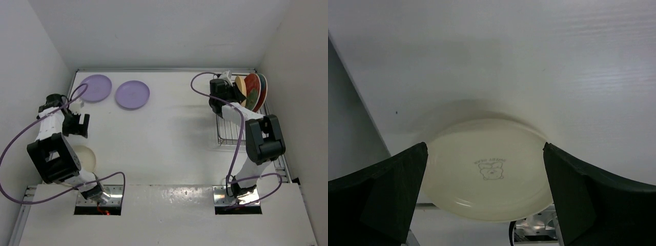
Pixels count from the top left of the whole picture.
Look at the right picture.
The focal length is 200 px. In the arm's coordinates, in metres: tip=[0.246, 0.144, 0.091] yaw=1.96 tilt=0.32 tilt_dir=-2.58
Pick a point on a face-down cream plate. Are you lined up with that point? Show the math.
Face-down cream plate: pixel (487, 195)
Going straight down, the gripper lands at: (491, 98)
Gap right in the image ≈ -0.009 m
Gap up in the image ≈ -0.169 m
Image right, in the arm's axes = (cos(yaw), sin(yaw)) = (cos(1.96), sin(1.96)) = (-0.379, 0.925)
Image up, in the arm's axes = (-sin(yaw), cos(yaw)) = (-0.925, -0.379)
Move = gap right × image right + gap up × image up = -0.009 × (-0.379, 0.925) + (-0.169) × (-0.925, -0.379) = (0.160, 0.056) m
Goal = tip + move = (0.246, 0.144) + (0.160, 0.056) = (0.406, 0.200) m
Length of the move = √(0.160² + 0.056²) = 0.170 m
Lined up (within 0.02 m)? 0.170 ≥ 0.02, so no
